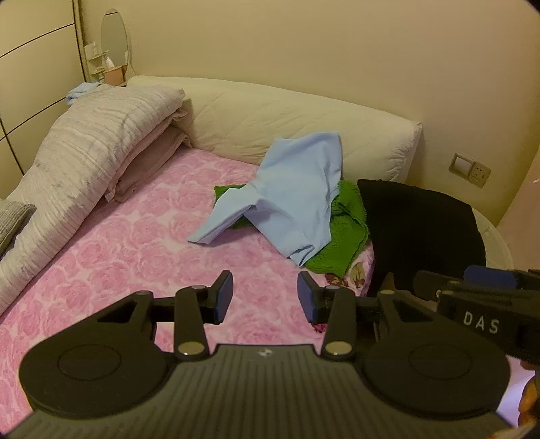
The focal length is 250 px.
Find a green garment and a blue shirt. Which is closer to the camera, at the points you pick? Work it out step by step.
Green garment: pixel (341, 243), depth ≈ 64.4 cm
Blue shirt: pixel (290, 199), depth ≈ 72.2 cm
Depths: 64.4 < 72.2
Closer: green garment
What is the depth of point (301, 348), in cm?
6.3
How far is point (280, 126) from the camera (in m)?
0.836
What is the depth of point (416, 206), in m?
0.625
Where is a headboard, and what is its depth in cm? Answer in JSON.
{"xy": [270, 111], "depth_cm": 84.5}
